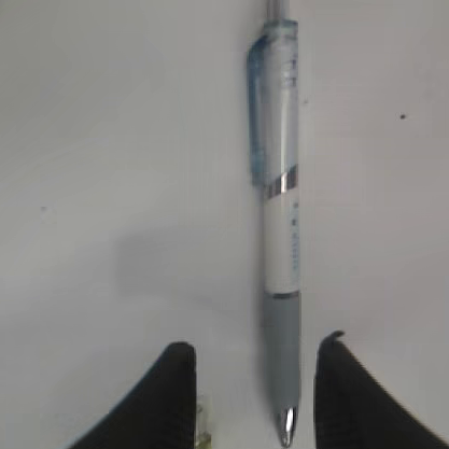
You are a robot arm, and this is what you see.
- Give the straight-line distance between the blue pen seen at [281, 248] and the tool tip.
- 2 in
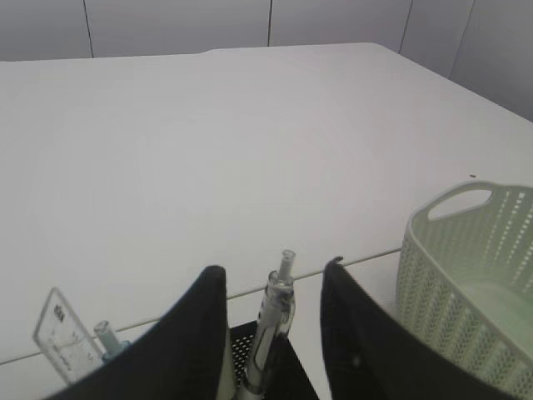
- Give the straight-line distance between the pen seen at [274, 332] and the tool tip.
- 2 in
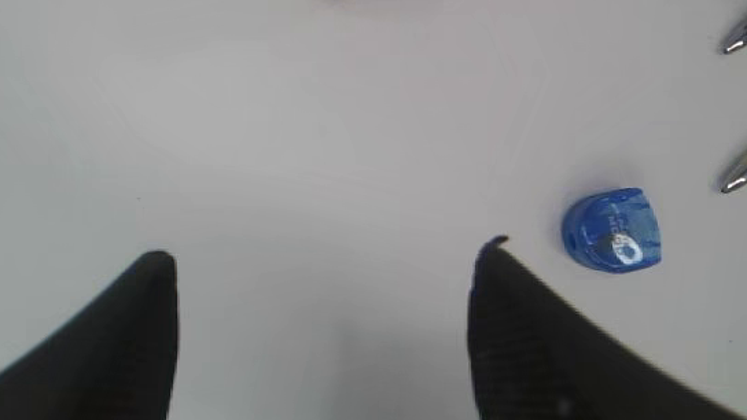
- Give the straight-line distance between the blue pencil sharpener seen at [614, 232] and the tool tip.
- 9 in
